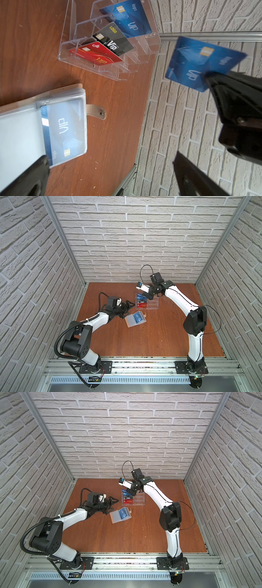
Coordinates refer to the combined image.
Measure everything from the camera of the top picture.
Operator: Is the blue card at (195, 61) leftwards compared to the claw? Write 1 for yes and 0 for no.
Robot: 0
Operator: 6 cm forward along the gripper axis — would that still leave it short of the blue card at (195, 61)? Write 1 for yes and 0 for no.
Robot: 1
